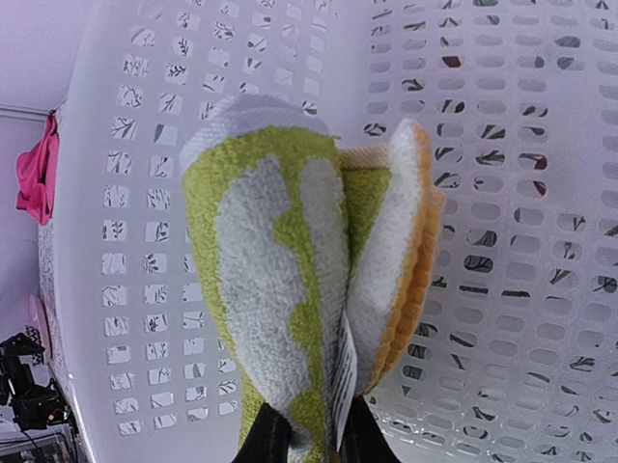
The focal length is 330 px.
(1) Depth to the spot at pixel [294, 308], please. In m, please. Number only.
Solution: 0.071
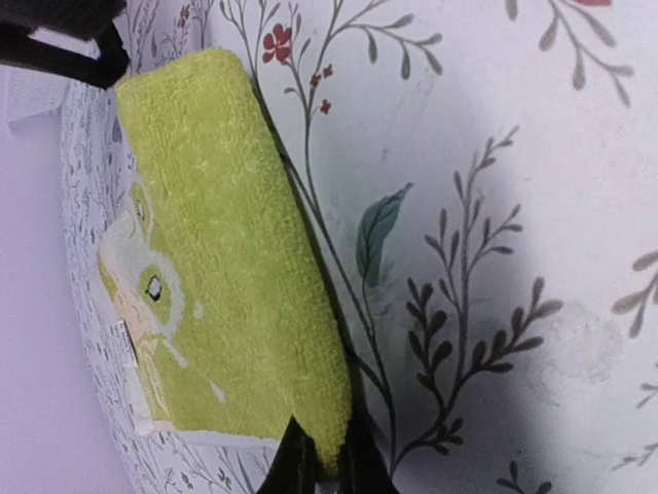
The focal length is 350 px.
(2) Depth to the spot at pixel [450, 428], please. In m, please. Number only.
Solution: 0.075
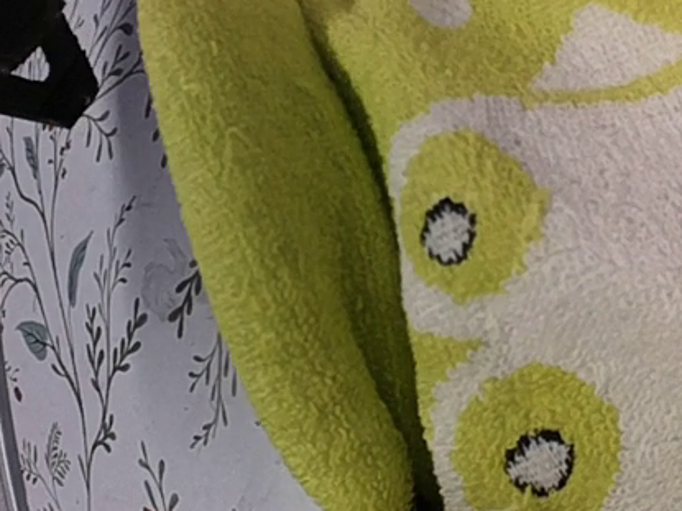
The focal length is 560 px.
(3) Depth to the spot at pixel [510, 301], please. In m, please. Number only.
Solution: 0.078
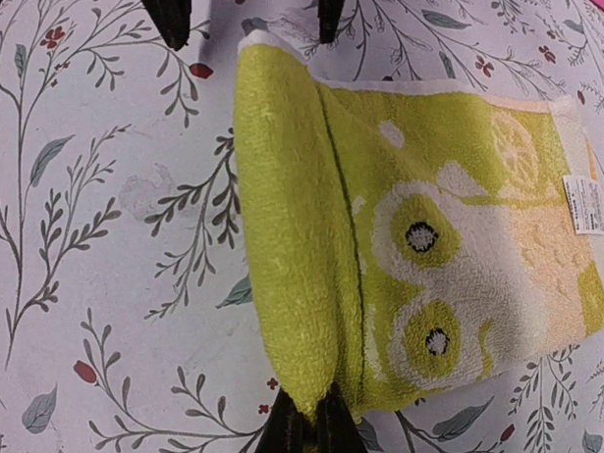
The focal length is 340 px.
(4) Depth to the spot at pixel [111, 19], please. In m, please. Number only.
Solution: 0.132
